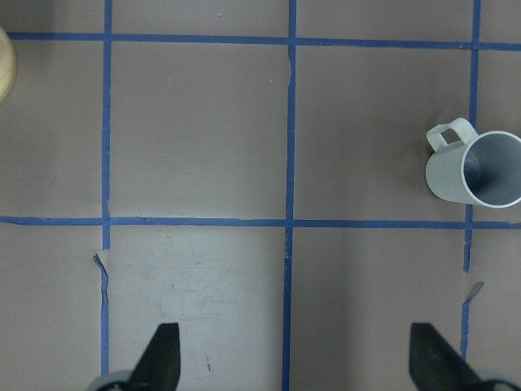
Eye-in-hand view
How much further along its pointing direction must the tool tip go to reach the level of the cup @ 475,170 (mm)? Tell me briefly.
Approximately 351 mm.
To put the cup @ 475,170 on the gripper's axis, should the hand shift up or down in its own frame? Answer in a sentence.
Move the gripper up.
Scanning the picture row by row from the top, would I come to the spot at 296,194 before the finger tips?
Yes.
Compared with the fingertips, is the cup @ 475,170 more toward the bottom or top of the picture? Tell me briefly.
The cup @ 475,170 is closer to the top edge than the fingertips.
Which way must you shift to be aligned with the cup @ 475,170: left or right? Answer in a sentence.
That's right.
